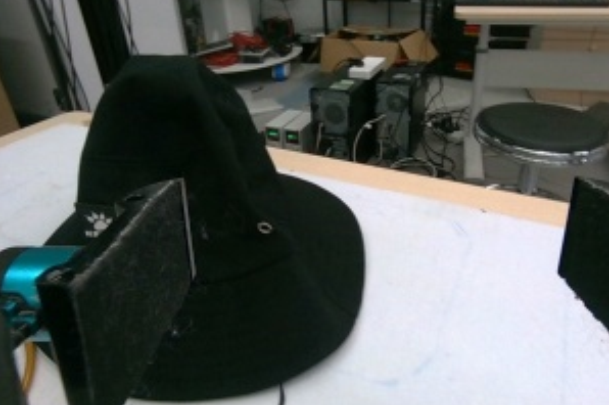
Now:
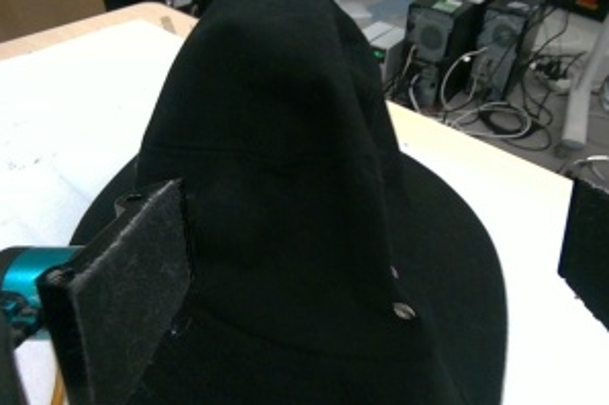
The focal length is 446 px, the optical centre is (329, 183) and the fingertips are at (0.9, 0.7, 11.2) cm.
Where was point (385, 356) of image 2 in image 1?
[263, 268]
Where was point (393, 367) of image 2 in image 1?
[269, 273]
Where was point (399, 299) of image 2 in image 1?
[260, 220]
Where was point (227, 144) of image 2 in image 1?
[139, 155]
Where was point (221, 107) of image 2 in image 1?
[132, 130]
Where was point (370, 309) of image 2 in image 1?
[248, 239]
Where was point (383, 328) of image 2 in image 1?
[256, 247]
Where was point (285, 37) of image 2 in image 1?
[166, 79]
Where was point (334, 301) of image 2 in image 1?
[226, 243]
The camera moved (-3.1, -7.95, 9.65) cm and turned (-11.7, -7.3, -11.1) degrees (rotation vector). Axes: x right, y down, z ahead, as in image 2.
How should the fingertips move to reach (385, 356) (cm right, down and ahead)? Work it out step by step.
Match in image 1: (263, 268)
Lens distortion: small
Without the rotation = (263, 268) rotated by (11.7, 7.3, 11.1) degrees = (315, 167)
Parallax in y = 167 - 356 = -189 px
Pixels from centre = 167 - 183 = -16 px
Depth = (focal length × move down - pixels from centre × move ahead) / parallax = (446 × (-7.95) - (-16) × 9.65) / (-189) = (-3545.7 - (-154.4)) / (-189) = -3391.3 / (-189) = 17.9 cm
Right of the camera = (x - centre x) × depth / focal length = (385 - 329) × 17.9 / 446 = 2.2 cm
Down from the camera = (y - centre y) × depth / focal length = (356 - 183) × 17.9 / 446 = 6.9 cm
From the fingertips = (right, down, depth) - fingertips = (2.2, 6.9, 17.9) - (0.9, 0.7, 11.2) = (1.3, 6.2, 6.7) cm
Between the fingers? no
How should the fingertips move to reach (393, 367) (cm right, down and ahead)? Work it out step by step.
Match in image 1: (269, 273)
Lens distortion: small
Without the rotation = (269, 273) rotated by (11.7, 7.3, 11.1) degrees = (320, 173)
Parallax in y = 173 - 367 = -194 px
Pixels from centre = 173 - 183 = -10 px
Depth = (focal length × move down - pixels from centre × move ahead) / parallax = (446 × (-7.95) - (-10) × 9.65) / (-194) = (-3545.7 - (-96.5)) / (-194) = -3449.2 / (-194) = 17.8 cm
Right of the camera = (x - centre x) × depth / focal length = (393 - 329) × 17.8 / 446 = 2.6 cm
Down from the camera = (y - centre y) × depth / focal length = (367 - 183) × 17.8 / 446 = 7.3 cm
From the fingertips = (right, down, depth) - fingertips = (2.6, 7.3, 17.8) - (0.9, 0.7, 11.2) = (1.7, 6.6, 6.6) cm
Between the fingers? no
